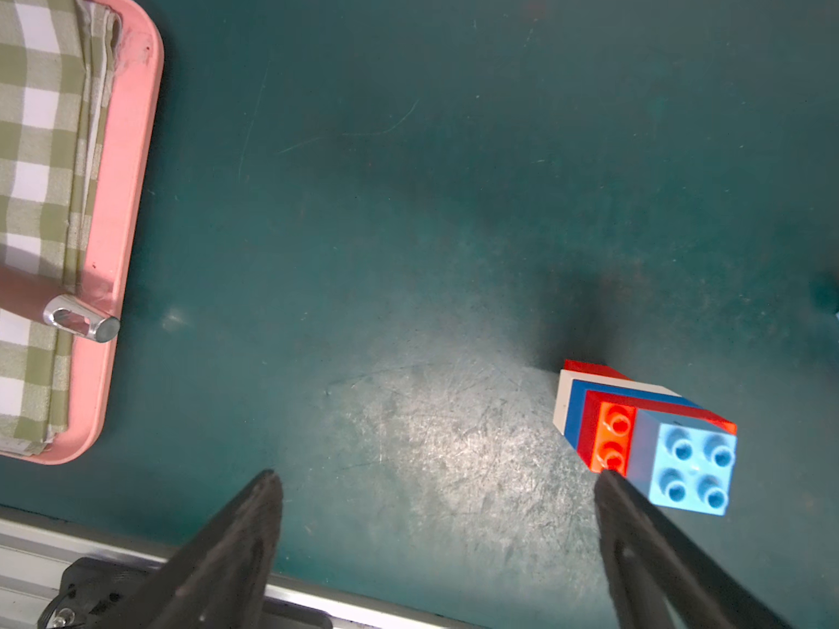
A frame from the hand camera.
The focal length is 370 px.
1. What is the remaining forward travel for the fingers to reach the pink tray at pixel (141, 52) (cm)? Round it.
23 cm forward.
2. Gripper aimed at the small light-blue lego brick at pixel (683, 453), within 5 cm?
No
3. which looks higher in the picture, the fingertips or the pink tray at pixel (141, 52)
In the picture, the pink tray at pixel (141, 52) appears higher than the fingertips.
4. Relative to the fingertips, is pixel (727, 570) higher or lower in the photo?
Pixel (727, 570) is lower in the photo.
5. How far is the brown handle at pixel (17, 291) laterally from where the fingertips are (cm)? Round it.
Probably 27 cm left.
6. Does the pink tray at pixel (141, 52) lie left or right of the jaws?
From what I can see, left.
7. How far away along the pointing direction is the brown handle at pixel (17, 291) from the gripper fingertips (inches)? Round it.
Around 6 in to go.
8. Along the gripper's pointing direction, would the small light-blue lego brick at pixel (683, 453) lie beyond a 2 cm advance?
Yes
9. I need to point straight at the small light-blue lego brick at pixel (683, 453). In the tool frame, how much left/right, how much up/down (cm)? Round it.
You'd move 10 cm right and 3 cm down.
